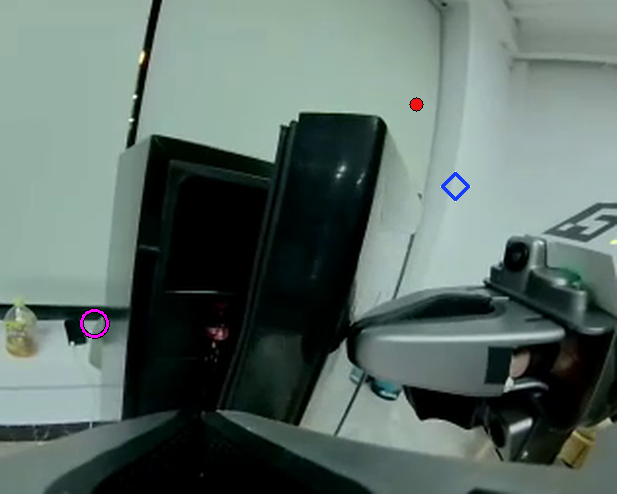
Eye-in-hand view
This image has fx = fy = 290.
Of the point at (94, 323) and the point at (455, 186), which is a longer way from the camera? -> The point at (455, 186).
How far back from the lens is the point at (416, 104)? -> 1797 mm.
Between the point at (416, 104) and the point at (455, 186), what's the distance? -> 549 mm.
